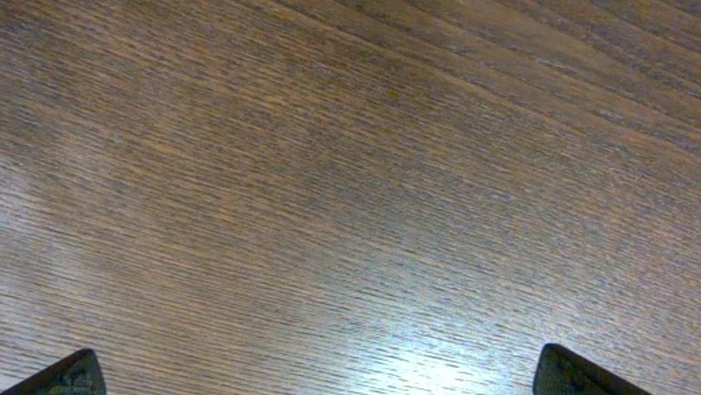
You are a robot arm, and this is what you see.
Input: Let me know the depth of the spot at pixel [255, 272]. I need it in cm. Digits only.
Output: 14.1
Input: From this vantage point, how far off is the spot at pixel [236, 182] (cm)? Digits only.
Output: 13.2
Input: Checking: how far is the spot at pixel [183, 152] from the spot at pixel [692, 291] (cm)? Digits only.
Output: 17.7
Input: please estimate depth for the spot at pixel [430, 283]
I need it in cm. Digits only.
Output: 14.8
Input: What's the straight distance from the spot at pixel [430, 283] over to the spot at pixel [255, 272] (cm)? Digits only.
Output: 5.8
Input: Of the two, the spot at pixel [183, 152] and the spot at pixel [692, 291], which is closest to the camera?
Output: spot at pixel [183, 152]
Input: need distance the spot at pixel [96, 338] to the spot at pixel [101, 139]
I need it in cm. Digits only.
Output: 7.0
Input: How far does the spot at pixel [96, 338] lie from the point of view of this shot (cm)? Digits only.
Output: 14.3
